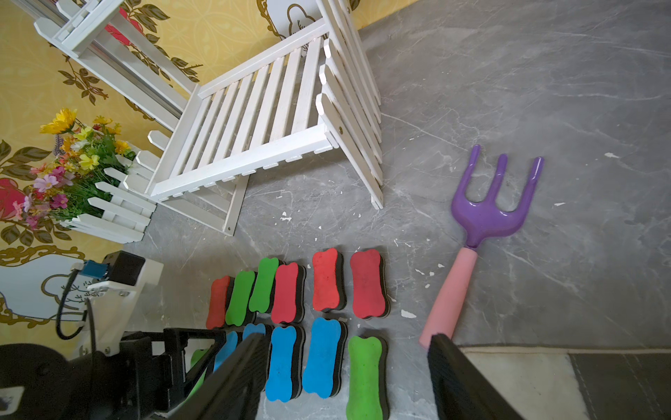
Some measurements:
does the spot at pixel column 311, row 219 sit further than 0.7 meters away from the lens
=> no
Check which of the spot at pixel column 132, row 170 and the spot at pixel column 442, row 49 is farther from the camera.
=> the spot at pixel column 132, row 170
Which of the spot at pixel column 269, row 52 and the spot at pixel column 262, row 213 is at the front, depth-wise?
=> the spot at pixel column 269, row 52
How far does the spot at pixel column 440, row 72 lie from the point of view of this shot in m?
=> 0.379 meters
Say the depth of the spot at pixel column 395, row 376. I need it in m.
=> 0.236 meters
